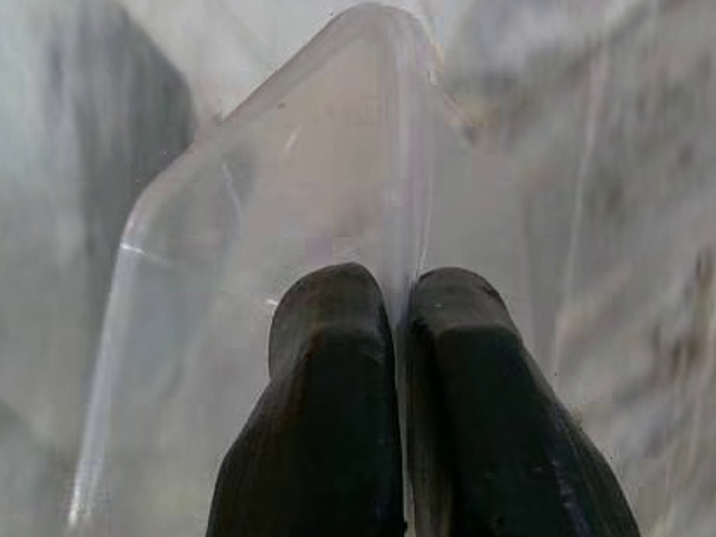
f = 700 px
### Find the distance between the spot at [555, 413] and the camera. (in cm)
About 6.6 cm.

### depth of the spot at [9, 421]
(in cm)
About 60.7 cm.

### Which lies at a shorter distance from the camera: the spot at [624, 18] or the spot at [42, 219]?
The spot at [42, 219].

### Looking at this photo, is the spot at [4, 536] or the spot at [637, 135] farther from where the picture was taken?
The spot at [637, 135].

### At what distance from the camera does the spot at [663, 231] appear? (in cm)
About 88.7 cm.

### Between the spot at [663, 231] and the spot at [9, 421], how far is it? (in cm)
About 76.8 cm.

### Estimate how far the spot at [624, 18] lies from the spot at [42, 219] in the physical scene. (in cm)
About 69.2 cm.

